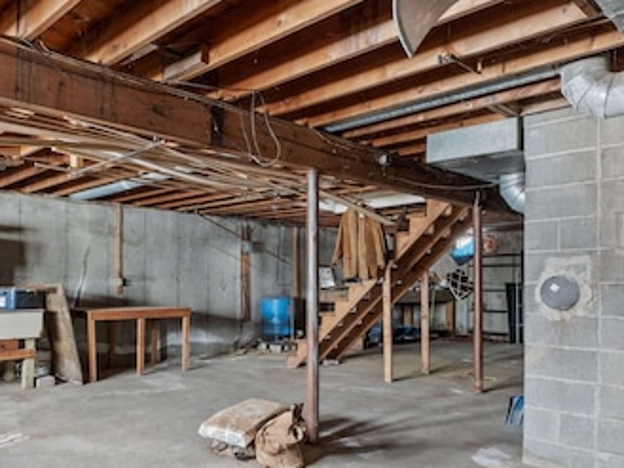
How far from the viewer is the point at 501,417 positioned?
426cm

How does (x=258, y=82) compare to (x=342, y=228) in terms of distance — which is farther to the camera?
(x=342, y=228)

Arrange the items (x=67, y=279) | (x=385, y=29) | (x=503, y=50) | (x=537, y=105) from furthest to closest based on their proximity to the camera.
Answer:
(x=67, y=279)
(x=537, y=105)
(x=503, y=50)
(x=385, y=29)

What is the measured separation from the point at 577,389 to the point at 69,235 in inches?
201

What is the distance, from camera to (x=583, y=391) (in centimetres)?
316

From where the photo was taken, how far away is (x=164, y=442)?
10.6 ft

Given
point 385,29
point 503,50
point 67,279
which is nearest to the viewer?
point 385,29

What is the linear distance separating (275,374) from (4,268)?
3.17 m

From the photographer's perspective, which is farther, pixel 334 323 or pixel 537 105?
pixel 334 323

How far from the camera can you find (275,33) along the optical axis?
7.49ft

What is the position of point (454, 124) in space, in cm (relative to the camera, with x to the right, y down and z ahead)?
(91, -71, 391)

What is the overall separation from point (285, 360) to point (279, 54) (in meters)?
4.73

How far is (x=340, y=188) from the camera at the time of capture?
5.72m

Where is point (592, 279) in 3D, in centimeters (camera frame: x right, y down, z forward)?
(147, 27, 320)

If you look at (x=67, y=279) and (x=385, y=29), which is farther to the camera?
(x=67, y=279)

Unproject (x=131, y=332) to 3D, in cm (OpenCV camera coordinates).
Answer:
(-227, 124, 638)

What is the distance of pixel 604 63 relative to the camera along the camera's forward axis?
9.26 ft

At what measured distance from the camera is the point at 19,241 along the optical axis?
545 cm

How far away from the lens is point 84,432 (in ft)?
10.9

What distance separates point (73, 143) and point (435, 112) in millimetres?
2138

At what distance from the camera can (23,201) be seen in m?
5.51

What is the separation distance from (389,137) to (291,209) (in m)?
3.15

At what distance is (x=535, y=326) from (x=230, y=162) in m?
2.09
